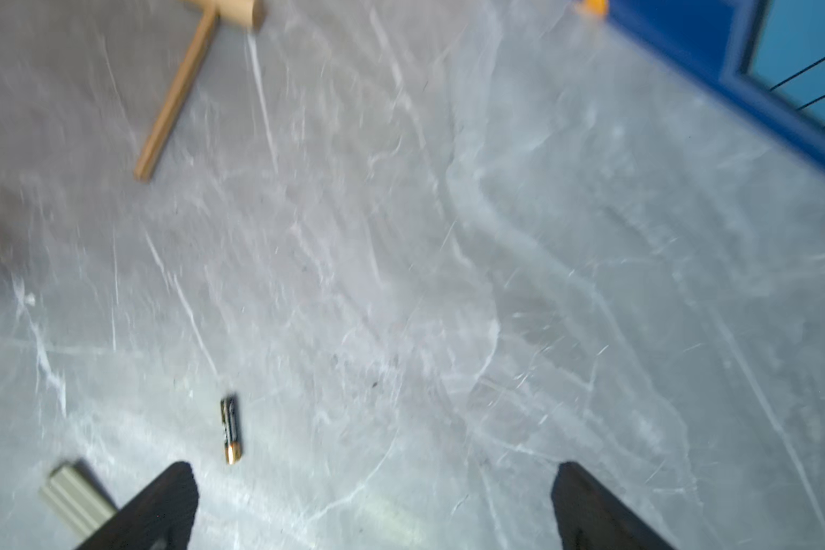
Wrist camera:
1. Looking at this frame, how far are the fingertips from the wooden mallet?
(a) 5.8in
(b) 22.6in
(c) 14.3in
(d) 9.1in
c
